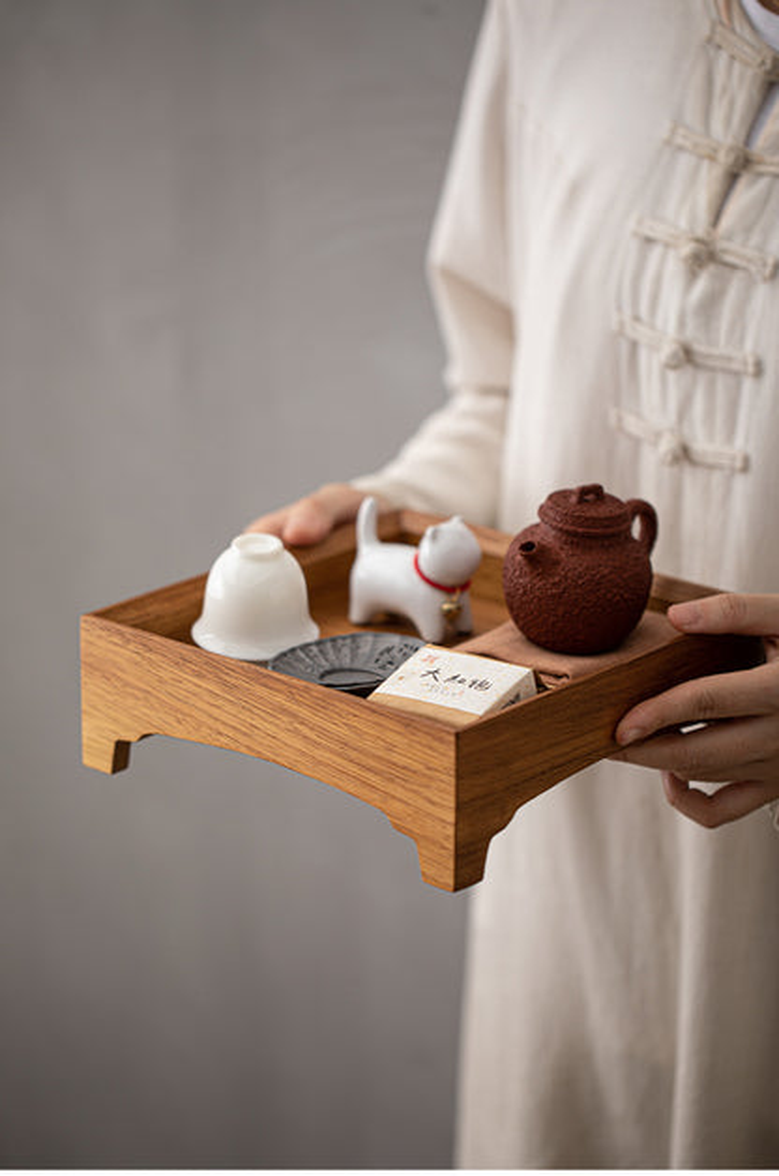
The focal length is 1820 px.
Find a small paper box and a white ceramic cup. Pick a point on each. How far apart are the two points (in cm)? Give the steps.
Small paper box: at (454, 686), depth ≈ 82.2 cm
White ceramic cup: at (255, 602), depth ≈ 90.9 cm
Gap across the image ≈ 10.3 cm
Depth gap = 90.9 - 82.2 = 8.7 cm
Straight-line distance = √(gap across the image² + depth gap²) = √(10.3² + 8.7²) = 13.5 cm
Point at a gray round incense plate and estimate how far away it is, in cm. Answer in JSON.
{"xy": [347, 660], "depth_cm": 89.6}
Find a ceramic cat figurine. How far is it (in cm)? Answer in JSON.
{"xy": [414, 575], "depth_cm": 93.9}
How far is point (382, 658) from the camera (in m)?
0.900
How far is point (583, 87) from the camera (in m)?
1.087
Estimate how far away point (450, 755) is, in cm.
77.2
